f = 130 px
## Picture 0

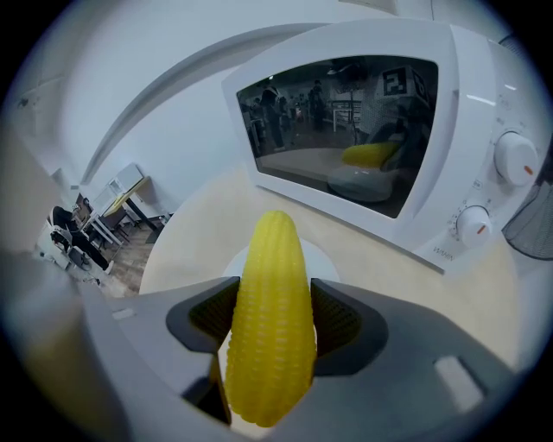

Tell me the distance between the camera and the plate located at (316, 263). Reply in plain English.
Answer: 165 mm from the camera.
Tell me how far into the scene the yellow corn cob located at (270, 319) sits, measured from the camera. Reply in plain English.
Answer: Depth: 49 mm.
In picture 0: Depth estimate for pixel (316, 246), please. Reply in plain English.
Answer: Depth: 184 mm.
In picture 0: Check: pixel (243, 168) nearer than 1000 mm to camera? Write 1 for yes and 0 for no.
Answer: 1
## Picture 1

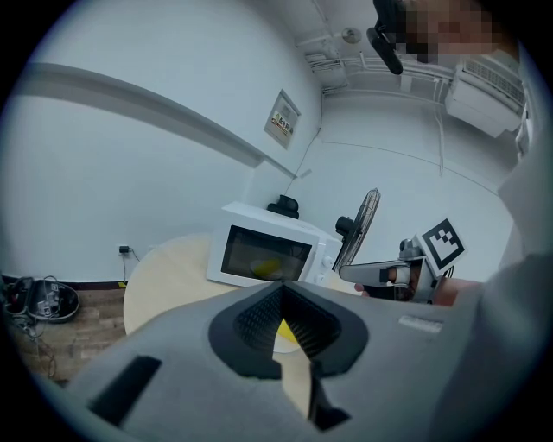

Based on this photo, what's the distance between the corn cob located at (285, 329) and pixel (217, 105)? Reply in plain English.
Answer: I get 1307 mm.
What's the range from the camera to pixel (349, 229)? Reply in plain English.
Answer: It's roughly 1044 mm from the lens.
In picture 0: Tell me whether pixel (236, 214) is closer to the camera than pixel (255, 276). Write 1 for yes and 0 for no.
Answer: 0
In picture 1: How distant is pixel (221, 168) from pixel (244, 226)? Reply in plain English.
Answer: 998 mm or so.
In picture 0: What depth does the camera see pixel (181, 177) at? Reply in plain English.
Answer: Approximately 1253 mm.
